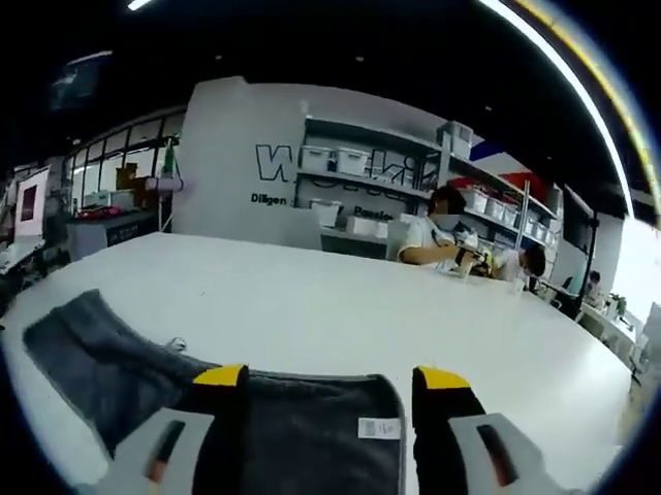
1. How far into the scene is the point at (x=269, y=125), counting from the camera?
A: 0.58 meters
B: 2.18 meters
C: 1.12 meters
B: 2.18 meters
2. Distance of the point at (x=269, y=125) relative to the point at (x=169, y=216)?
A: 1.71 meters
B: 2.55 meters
A: 1.71 meters
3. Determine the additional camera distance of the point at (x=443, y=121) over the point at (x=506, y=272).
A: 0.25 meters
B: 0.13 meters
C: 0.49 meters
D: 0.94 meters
D: 0.94 meters
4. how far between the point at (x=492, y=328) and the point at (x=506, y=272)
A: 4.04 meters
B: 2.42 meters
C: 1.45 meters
C: 1.45 meters
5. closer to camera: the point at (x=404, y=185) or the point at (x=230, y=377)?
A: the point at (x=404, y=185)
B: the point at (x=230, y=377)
B: the point at (x=230, y=377)
